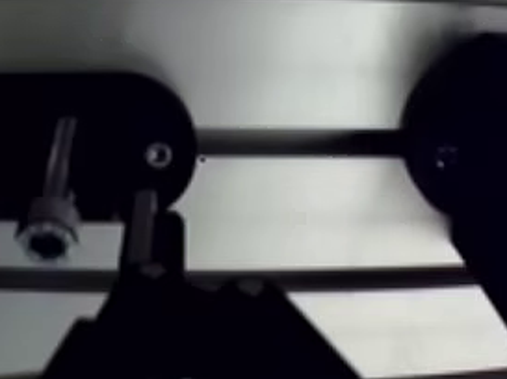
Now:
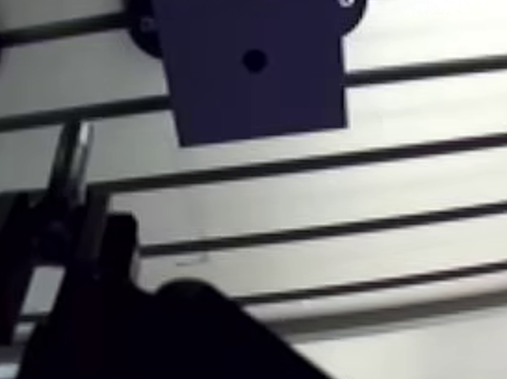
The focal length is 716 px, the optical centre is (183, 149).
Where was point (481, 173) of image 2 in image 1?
out of view
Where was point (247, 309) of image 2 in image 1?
out of view
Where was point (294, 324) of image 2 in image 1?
out of view
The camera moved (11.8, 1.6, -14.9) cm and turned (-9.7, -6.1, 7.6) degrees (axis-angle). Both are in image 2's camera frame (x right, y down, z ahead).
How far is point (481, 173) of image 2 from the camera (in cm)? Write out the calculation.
Same point in image 1: out of view, so can't triangulate
Estimated depth: about 39.7 cm
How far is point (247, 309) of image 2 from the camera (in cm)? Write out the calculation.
Same point in image 1: out of view, so can't triangulate
Estimated depth: about 46.0 cm
